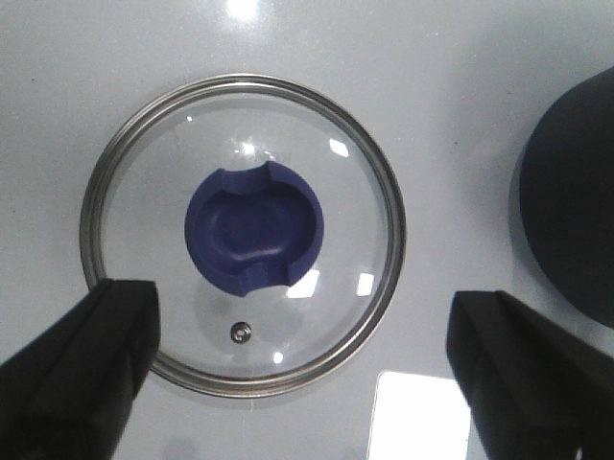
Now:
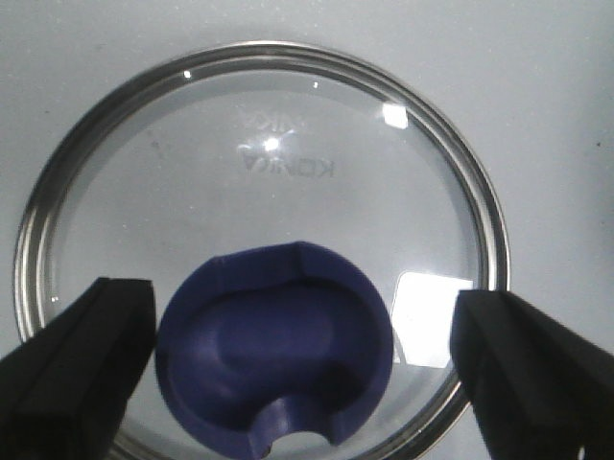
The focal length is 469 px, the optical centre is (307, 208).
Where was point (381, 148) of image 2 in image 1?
[318, 144]
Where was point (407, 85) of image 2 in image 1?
[331, 106]
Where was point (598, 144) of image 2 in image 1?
[455, 142]
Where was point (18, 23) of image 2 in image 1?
[91, 70]
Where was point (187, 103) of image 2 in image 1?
[194, 117]
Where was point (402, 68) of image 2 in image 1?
[328, 97]
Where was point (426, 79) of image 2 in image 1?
[343, 103]
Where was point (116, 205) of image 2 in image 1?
[146, 181]
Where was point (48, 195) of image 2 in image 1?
[103, 171]
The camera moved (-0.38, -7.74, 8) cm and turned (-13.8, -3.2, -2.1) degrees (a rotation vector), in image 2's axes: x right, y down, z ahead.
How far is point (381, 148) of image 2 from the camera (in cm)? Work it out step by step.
Same point in image 1: (318, 144)
Lens distortion: small
Corrected for the turn = (318, 144) rotated by (13.8, 3.2, 2.1) degrees = (351, 23)
Shift in y = 23 − 148 = -125 px
Pixels from centre = 23 − 208 = -185 px
Depth = (focal length × move down − pixels from centre × move ahead) / shift = (469 × (-7.74) − (-185) × 8) / (-125) = (-3630.06 − (-1480)) / (-125) = -2150.06 / (-125) = 17.2 cm
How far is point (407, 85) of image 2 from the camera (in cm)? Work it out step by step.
Same point in image 1: (331, 106)
Lens distortion: small
Corrected for the turn = (331, 106) rotated by (13.8, 3.2, 2.1) degrees = (367, -21)
Shift in y = -21 − 85 = -106 px
Pixels from centre = -21 − 208 = -229 px
Depth = (focal length × move down − pixels from centre × move ahead) / shift = (469 × (-7.74) − (-229) × 8) / (-106) = (-3630.06 − (-1832)) / (-106) = -1798.06 / (-106) = 17.0 cm
